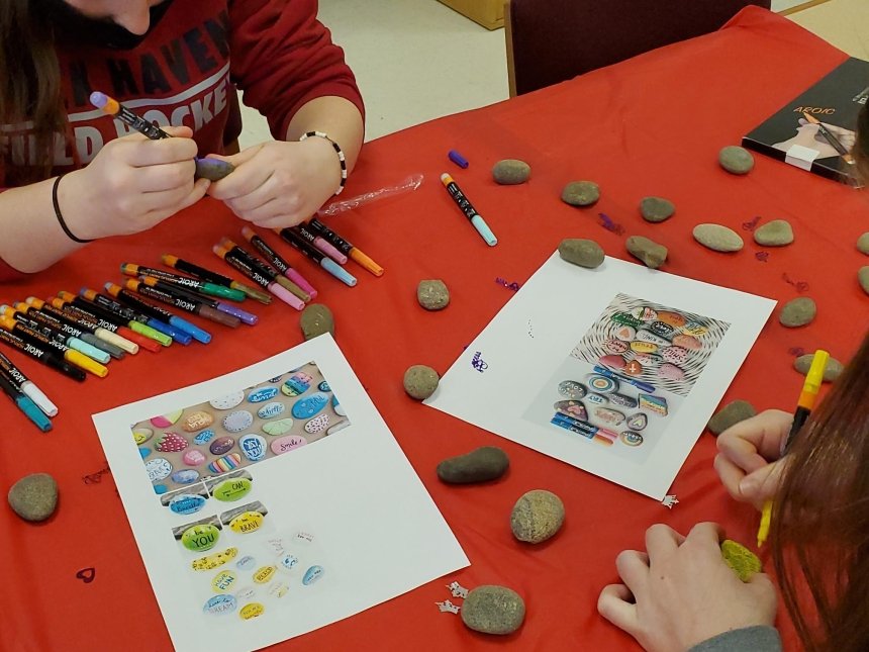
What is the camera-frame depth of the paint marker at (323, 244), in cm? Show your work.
Edge pixels: (297, 225), (346, 263)
True size across the view ~ 7.4 cm
Size in the image = sqrt((346 - 297)**2 + (263 - 225)**2) = 62 px
Focal length ~ 840 px
Depth = focal length * true size / size in the image = 840 * 7.4 / 62 = 100.3 cm
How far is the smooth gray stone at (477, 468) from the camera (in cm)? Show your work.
Edge pixels: (437, 476), (509, 459)
True size across the view ~ 6.7 cm
Size in the image = sqrt((509 - 437)**2 + (476 - 459)**2) = 74 px
Depth = focal length * true size / size in the image = 840 * 6.7 / 74 = 76.1 cm
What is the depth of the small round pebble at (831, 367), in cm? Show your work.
Edge pixels: (795, 358), (842, 372)
True size across the view ~ 5.0 cm
Size in the image = sqrt((842 - 795)**2 + (372 - 358)**2) = 49 px
Depth = focal length * true size / size in the image = 840 * 5.0 / 49 = 85.7 cm
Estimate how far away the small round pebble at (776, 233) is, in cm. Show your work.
Edge pixels: (753, 233), (794, 233)
True size across the view ~ 4.9 cm
Size in the image = 794 - 753 = 41 px
Depth = focal length * true size / size in the image = 840 * 4.9 / 41 = 100.4 cm
